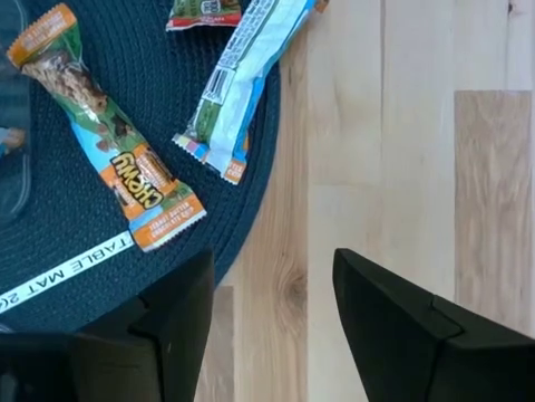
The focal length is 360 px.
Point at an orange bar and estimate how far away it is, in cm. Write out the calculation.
Position in the image: (101, 145)
Opposite edges: (32, 23), (176, 233)
Apparent span = √((176 - 32)² + (233 - 23)²) = 255 px
Physical span ≈ 13.5 cm
Depth = focal length × physical span / apparent span = 360 × 13.5 / 255 = 19.1 cm
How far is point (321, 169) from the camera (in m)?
0.21
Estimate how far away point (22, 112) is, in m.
0.21
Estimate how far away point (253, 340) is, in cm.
21.3
